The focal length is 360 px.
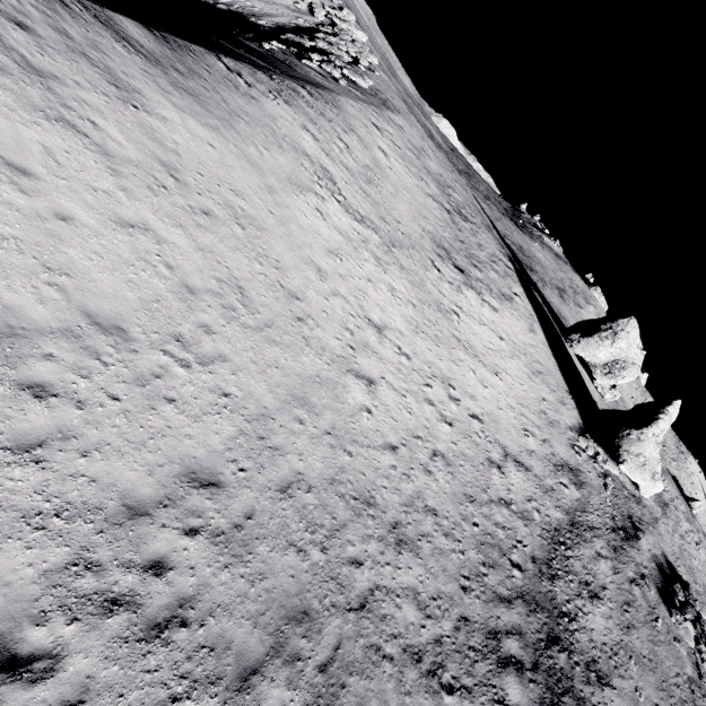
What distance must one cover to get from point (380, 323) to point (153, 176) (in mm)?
10440

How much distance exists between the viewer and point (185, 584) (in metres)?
7.35

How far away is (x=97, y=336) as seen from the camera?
26.1ft

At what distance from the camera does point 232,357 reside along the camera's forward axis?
10568 mm

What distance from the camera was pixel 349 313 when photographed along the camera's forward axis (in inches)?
620

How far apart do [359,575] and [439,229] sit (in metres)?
23.8

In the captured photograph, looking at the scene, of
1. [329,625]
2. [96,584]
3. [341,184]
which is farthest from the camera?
[341,184]

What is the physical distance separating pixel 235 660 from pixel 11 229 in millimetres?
9988

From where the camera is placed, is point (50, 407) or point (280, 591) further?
point (280, 591)

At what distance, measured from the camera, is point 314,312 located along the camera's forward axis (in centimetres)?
1412

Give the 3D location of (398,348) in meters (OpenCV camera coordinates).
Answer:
(2.18, -0.22, 17.45)

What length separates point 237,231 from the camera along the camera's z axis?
1256cm

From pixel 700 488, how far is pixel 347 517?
4058 inches

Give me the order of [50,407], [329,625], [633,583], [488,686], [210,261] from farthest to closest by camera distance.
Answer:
1. [633,583]
2. [488,686]
3. [210,261]
4. [329,625]
5. [50,407]

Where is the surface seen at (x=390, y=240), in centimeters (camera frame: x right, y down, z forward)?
(215, -654, 2095)

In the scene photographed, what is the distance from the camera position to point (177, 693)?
6.51 metres

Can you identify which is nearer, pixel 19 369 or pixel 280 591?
pixel 19 369

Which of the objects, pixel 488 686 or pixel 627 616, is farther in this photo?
pixel 627 616

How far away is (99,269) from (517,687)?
1881 centimetres

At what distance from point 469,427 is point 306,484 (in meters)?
11.1

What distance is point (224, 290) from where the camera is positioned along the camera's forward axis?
11.2 metres

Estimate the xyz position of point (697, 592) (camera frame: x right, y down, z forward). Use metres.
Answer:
(24.76, 17.20, 25.98)

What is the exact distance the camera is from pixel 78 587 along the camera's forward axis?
6147 mm
